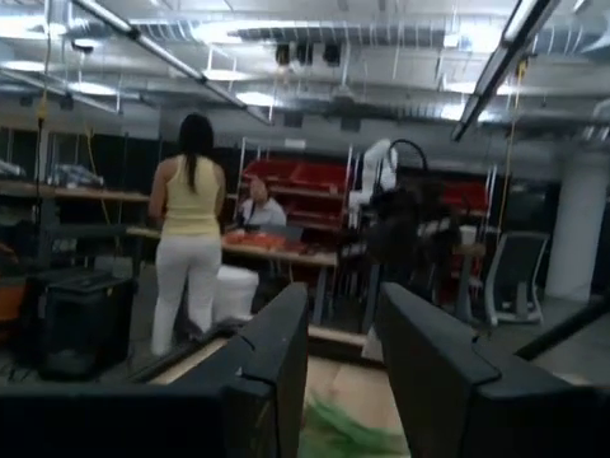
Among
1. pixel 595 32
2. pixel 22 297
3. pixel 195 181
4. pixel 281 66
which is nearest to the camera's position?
pixel 195 181

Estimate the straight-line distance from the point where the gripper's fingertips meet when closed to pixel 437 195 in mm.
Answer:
591

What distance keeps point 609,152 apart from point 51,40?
6100mm

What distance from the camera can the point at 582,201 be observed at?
4.588m

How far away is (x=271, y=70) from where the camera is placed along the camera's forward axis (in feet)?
14.258

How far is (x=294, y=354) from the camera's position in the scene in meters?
0.075

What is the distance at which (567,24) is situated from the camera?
3140 millimetres

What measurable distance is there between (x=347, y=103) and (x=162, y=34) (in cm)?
202.8

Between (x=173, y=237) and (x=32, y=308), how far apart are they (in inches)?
36.00

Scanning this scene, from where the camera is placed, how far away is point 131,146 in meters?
4.553

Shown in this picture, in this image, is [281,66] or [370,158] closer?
[370,158]

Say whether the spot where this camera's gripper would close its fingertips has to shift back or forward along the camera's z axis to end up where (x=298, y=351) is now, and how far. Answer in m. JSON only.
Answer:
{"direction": "back", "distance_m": 0.031}

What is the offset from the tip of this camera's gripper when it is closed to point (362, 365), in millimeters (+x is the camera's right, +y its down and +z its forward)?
(94, 230, 639)

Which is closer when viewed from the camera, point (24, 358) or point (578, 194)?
point (24, 358)

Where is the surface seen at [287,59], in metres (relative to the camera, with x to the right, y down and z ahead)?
(-0.172, -1.720, 4.177)

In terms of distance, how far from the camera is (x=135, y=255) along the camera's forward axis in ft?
12.661

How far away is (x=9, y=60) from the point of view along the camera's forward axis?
4.580 meters

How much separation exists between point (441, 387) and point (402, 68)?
4.442 m

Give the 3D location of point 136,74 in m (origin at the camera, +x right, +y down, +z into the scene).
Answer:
(-1.931, -1.773, 4.741)

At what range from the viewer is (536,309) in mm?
3001

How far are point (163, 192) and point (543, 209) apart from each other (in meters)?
4.242

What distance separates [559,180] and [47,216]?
5150 mm

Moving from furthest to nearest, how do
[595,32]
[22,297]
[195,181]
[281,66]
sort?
[281,66]
[595,32]
[22,297]
[195,181]

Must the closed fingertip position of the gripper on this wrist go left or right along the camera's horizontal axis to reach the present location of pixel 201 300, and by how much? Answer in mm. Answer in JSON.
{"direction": "left", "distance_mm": 589}

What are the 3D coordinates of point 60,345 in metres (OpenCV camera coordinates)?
(-1.307, 0.622, 2.196)

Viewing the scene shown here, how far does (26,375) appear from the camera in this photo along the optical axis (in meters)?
2.158

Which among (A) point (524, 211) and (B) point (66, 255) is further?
(A) point (524, 211)
